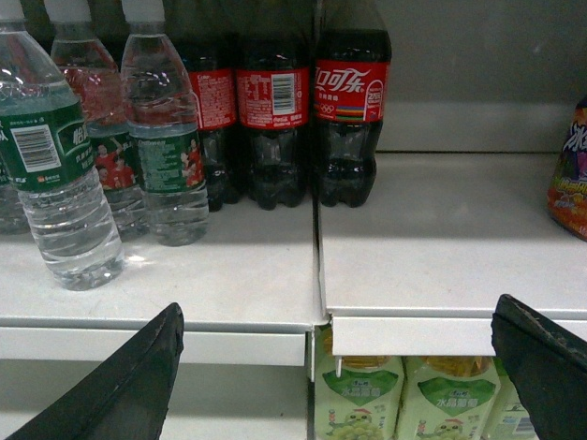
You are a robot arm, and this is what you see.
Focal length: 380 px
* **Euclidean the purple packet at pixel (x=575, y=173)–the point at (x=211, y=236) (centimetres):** 37
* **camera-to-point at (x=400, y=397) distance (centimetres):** 40
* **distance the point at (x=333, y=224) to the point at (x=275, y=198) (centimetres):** 8
